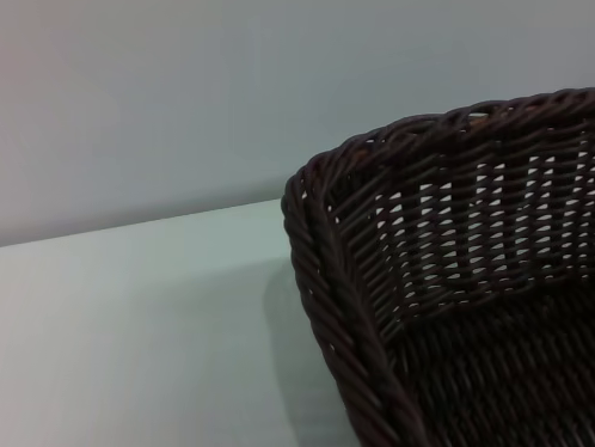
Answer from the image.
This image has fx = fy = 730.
The spot at <127, 252> — depth (m)? Format: JSON
=> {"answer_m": 0.373}
Find the depth of the spot at <189, 216>. (Unit: m) Format: JSON
=> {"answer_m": 0.396}
The spot at <189, 4> is how far from the camera (m)? Format: JSON
=> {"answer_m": 0.328}
Find the real distance, not the image one, between the spot at <69, 135> and the spot at <189, 4>. (Unit: m) Format: JSON
=> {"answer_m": 0.088}
From the camera, how far is the spot at <165, 220> (m)? Format: JSON
=> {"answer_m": 0.393}
Identify the one closer to the camera: the spot at <69, 135> or the spot at <294, 415>. Format: JSON
=> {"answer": "spot at <294, 415>"}
Let me know the depth of the spot at <369, 95>. (Unit: m) Format: JSON
=> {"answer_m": 0.395}
